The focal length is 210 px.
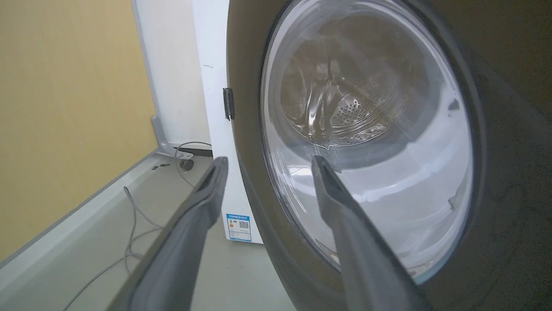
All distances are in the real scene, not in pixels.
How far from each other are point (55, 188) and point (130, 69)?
1.754 ft

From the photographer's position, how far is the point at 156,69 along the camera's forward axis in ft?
3.24

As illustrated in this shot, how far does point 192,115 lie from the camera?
1082 mm

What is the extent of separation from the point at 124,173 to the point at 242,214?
66.0 centimetres

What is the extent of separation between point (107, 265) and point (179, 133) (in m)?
0.68

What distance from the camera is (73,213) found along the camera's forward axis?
0.73 meters

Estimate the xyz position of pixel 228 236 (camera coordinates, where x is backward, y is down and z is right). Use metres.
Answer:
(-0.653, 0.270, -0.137)

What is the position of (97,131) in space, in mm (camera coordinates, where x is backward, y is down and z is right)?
(-785, -71, -664)

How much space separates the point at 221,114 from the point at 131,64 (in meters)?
0.72

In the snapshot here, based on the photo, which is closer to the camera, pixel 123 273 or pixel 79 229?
pixel 123 273

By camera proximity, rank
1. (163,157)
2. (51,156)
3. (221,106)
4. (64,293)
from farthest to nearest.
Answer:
(163,157) → (51,156) → (64,293) → (221,106)

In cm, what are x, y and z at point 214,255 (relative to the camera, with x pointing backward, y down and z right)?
(-64.7, 32.5, -17.7)

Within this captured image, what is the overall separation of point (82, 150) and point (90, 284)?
445 millimetres

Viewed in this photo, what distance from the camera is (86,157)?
0.75 metres

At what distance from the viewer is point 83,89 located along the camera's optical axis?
28.17 inches

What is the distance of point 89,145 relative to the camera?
76.0 centimetres

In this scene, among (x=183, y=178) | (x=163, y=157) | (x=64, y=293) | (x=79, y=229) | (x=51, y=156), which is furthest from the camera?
(x=163, y=157)

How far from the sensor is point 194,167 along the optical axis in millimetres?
1090

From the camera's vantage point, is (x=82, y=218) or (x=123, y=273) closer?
(x=123, y=273)

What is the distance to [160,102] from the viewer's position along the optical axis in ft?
3.50

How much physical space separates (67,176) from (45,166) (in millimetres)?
77

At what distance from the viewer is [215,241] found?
0.69 m

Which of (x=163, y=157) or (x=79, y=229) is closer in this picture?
(x=79, y=229)
